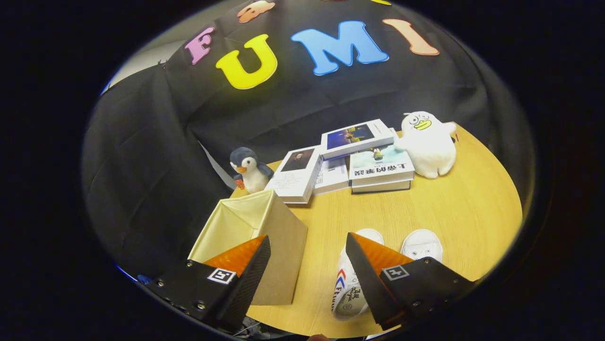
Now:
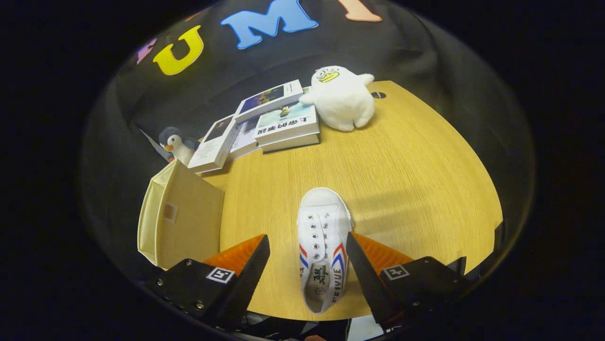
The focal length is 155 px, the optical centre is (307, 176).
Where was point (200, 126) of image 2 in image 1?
[271, 152]
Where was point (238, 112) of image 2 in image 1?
[324, 146]
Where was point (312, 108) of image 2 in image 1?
[406, 154]
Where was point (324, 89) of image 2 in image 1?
[418, 137]
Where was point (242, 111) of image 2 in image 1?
[329, 146]
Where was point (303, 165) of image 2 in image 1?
[398, 210]
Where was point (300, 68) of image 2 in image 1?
[375, 104]
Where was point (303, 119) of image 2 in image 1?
[401, 166]
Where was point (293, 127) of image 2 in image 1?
[392, 172]
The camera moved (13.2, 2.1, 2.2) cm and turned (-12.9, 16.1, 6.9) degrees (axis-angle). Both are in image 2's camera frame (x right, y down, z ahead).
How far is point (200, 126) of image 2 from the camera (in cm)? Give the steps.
Match in image 1: (271, 152)
Lens distortion: too large to triangulate
Depth ≈ 72.7 cm
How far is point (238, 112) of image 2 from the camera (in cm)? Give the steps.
Match in image 1: (324, 146)
Lens distortion: too large to triangulate
Depth ≈ 45.2 cm
